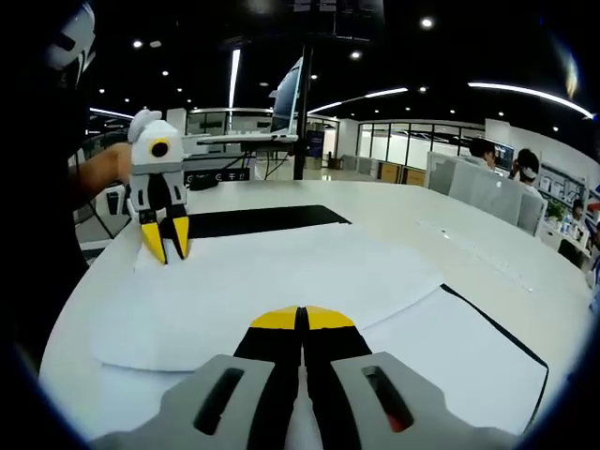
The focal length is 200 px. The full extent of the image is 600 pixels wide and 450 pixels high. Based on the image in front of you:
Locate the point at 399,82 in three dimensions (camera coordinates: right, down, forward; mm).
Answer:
(2114, -3000, 3046)

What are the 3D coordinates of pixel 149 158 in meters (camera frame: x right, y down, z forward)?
(-0.190, -0.079, 0.185)

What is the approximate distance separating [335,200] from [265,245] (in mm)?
280

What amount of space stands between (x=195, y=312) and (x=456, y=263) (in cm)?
31.5

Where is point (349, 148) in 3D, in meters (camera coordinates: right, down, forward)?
(1.377, -2.103, 5.271)

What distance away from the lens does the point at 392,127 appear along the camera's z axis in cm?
488.8

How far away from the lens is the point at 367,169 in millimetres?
5375

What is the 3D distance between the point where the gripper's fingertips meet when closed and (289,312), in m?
0.03

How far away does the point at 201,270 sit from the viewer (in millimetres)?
176

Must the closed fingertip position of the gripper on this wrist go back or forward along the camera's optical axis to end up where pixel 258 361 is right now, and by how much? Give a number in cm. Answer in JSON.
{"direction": "back", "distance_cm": 7.4}

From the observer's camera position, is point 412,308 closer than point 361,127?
Yes

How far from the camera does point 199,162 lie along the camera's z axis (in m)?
1.41

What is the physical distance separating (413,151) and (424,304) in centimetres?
597.9

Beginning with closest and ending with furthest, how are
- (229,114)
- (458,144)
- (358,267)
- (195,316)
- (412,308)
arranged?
1. (195,316)
2. (412,308)
3. (358,267)
4. (458,144)
5. (229,114)

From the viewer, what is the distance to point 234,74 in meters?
3.10

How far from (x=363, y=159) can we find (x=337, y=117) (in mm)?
1415

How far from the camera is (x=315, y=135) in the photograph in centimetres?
499.3

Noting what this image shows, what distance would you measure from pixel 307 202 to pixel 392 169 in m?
5.56

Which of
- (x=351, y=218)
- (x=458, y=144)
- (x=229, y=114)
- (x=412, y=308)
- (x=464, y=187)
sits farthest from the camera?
(x=229, y=114)

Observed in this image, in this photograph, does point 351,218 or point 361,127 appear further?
point 361,127

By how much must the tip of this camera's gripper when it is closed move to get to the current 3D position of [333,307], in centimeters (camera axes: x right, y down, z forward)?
(1.5, 1.4, 1.9)

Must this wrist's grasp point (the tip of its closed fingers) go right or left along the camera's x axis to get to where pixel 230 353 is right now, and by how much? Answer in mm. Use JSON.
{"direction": "left", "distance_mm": 56}

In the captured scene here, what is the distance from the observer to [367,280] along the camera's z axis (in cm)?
18.4

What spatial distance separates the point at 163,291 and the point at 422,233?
0.39 m

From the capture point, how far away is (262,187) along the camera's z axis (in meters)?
0.55

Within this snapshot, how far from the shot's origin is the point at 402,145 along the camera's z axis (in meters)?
4.91

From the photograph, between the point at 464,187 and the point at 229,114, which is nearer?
the point at 464,187
